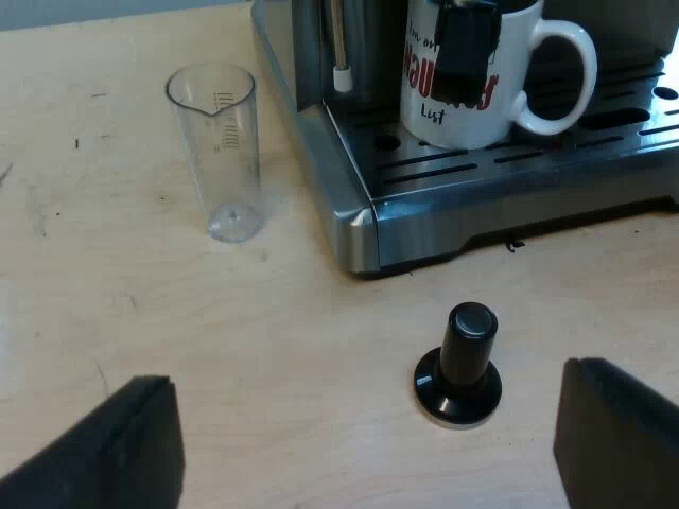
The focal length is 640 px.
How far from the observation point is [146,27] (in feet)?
2.108

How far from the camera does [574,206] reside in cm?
43.6

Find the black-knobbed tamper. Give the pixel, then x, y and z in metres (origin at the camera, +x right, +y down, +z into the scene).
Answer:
(462, 366), at (0.059, 0.050, 0.335)

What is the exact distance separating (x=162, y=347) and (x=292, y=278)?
0.305 ft

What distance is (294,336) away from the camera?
39.6 centimetres

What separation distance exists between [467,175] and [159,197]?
0.738 feet

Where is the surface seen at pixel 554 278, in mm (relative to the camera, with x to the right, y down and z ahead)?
(138, 5, 432)

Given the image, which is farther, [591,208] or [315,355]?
[591,208]

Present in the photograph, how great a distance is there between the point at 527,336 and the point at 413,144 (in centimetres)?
14.7

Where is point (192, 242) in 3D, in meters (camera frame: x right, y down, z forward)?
(-0.108, -0.020, 0.447)

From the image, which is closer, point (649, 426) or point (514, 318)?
point (649, 426)

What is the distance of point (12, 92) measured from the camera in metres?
0.563

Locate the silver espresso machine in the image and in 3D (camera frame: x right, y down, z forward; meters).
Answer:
(355, 217), at (0.005, -0.032, 0.392)

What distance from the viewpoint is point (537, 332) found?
0.401 meters

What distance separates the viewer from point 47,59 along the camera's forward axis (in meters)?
0.600

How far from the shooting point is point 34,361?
1.250 ft

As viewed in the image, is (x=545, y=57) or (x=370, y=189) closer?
(x=370, y=189)

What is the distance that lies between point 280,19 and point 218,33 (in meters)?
0.197

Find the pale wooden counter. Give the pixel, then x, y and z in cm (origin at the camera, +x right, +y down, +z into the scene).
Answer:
[265,318], at (-5.2, 3.0, 40.4)

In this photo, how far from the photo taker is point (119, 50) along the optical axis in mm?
612
